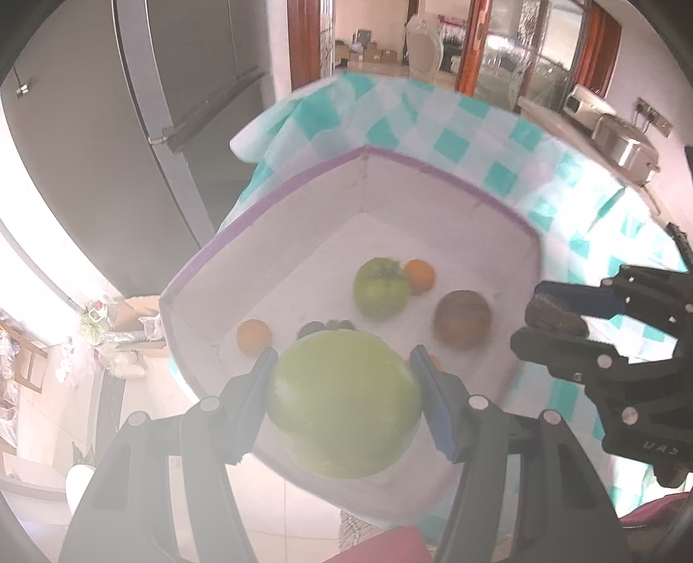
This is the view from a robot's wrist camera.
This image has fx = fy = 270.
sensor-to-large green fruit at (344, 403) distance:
78 mm
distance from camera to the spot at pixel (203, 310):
242 mm
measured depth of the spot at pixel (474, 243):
322 mm
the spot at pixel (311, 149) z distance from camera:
301 mm
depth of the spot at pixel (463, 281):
346 mm
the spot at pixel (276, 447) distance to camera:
159 mm
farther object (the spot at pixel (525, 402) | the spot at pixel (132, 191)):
the spot at pixel (132, 191)
